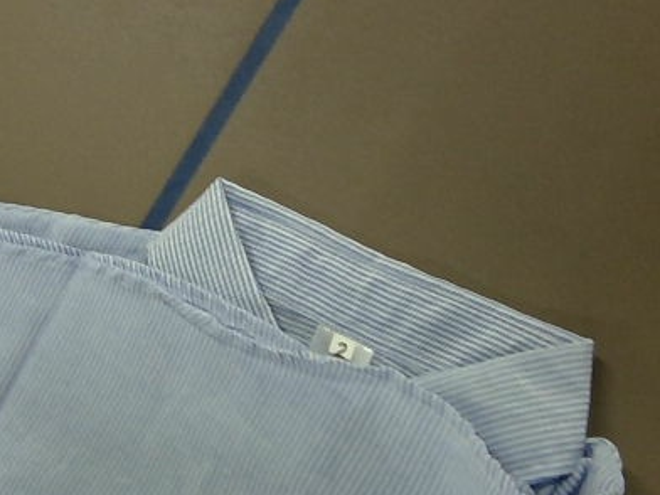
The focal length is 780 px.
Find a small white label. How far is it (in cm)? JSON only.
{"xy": [334, 342], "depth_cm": 30.7}
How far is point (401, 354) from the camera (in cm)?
30.0
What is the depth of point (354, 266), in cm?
31.1
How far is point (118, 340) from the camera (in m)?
0.33
